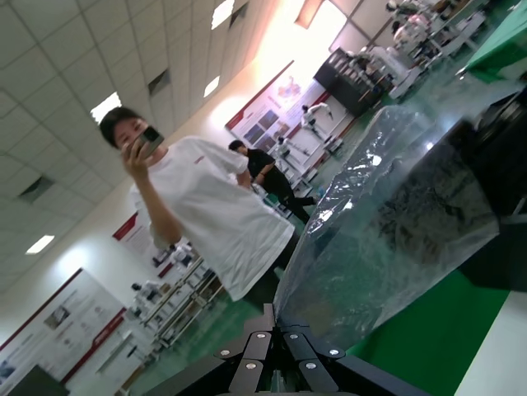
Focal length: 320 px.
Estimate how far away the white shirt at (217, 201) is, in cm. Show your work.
Actual span ≈ 66.4 cm
Edge pixels: (178, 142), (265, 271)
Apparent span = √((265 - 178)² + (271 - 142)²) = 156 px
Depth = focal length × actual span / apparent span = 320 × 66.4 / 156 = 136.2 cm
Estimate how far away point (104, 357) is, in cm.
755.1
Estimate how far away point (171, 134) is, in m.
8.619
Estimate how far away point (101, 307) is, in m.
7.763
